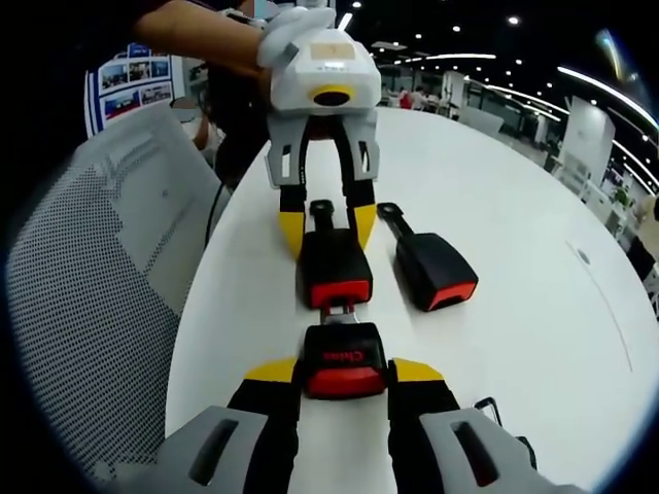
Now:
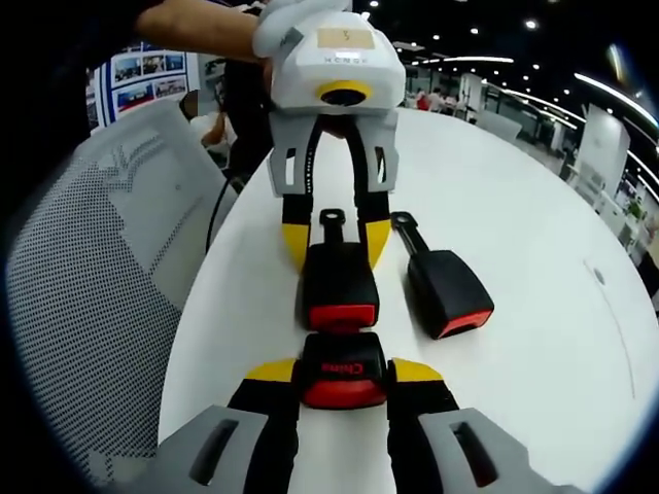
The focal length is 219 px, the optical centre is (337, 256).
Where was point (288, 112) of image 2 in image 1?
[284, 114]
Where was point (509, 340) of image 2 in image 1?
[496, 313]
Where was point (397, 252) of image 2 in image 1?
[385, 238]
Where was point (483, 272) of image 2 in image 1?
[467, 253]
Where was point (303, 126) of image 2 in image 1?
[296, 125]
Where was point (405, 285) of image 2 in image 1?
[394, 266]
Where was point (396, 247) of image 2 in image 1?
[384, 234]
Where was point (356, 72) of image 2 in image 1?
[342, 78]
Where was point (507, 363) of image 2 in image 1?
[496, 334]
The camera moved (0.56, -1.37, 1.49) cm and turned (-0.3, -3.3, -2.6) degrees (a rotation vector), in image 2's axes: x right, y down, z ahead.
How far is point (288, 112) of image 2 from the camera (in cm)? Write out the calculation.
In image 1: (284, 114)
Lens distortion: too large to triangulate
Depth by eye ≈ 12.3 cm
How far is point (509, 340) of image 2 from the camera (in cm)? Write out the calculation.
In image 1: (496, 313)
Lens distortion: too large to triangulate
Depth by eye ≈ 13.6 cm
